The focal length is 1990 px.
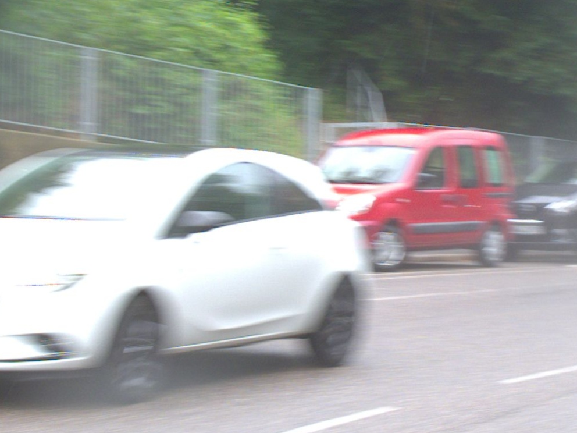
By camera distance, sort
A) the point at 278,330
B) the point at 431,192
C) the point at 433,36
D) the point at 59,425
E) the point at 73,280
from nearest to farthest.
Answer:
the point at 59,425, the point at 73,280, the point at 278,330, the point at 431,192, the point at 433,36

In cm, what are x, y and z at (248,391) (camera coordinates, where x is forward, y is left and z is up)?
(1203, 24, -105)

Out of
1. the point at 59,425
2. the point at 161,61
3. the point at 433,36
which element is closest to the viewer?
the point at 59,425

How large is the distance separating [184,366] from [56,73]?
14.8 metres

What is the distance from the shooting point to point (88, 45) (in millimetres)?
27518

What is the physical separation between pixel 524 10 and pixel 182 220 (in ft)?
80.5

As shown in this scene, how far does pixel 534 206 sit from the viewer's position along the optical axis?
2644 cm

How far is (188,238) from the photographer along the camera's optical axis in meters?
11.8

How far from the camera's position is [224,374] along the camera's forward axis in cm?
1245

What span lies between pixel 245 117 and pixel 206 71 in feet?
4.72

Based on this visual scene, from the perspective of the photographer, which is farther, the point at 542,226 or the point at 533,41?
the point at 533,41

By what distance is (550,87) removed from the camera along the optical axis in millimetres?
37103

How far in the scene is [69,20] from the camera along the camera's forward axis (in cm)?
2587

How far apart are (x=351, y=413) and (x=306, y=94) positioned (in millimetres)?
25226

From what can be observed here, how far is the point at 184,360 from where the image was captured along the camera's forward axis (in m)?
11.6

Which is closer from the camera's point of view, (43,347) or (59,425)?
(59,425)

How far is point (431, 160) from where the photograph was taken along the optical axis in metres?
24.3

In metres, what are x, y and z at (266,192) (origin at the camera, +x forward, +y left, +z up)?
(12.73, 0.14, 0.15)

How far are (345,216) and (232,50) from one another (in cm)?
1616

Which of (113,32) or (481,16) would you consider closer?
(113,32)

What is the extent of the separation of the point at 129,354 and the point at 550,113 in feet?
86.9

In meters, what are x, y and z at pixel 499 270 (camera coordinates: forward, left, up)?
(22.89, -2.43, -0.61)

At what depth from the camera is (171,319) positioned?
1158 cm
